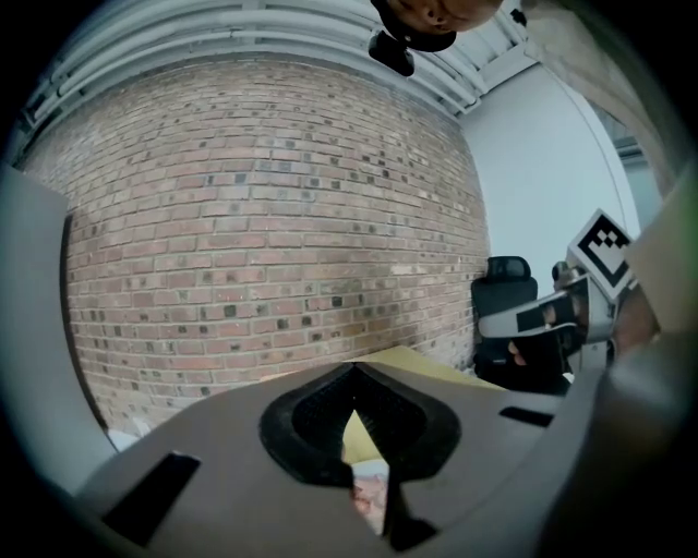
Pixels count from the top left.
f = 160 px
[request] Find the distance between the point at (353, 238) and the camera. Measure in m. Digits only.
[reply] 0.646
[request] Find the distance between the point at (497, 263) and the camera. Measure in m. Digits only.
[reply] 0.920
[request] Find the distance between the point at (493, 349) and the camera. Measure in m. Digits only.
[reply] 0.643
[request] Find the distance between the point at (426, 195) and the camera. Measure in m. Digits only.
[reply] 0.816
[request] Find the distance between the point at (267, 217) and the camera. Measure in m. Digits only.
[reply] 0.520
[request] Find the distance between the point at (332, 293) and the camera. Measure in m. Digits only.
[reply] 0.612
